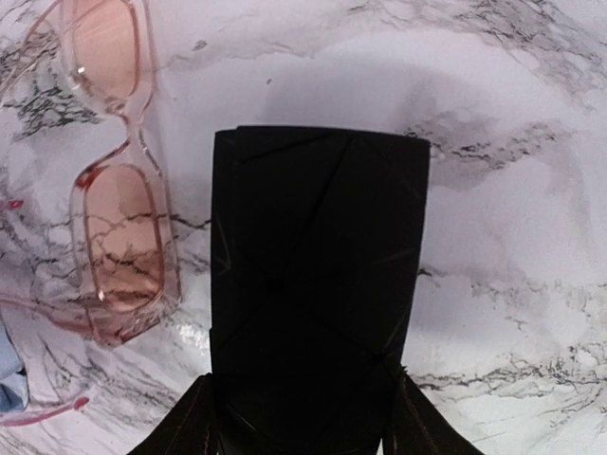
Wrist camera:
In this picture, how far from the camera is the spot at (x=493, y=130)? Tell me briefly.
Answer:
That's 10.3 centimetres.
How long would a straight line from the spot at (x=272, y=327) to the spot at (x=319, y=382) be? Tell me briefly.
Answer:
Around 1.9 centimetres, point to point.
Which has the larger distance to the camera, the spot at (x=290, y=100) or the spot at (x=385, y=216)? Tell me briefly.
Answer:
Farther: the spot at (x=290, y=100)
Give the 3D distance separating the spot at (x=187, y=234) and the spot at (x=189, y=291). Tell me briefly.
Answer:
It comes to 2.3 centimetres.
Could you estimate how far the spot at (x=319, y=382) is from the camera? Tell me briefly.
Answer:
Roughly 7.7 centimetres from the viewpoint.
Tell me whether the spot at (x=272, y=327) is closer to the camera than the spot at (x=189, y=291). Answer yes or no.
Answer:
yes
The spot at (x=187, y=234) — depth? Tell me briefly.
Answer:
Somewhere near 12.3 centimetres.
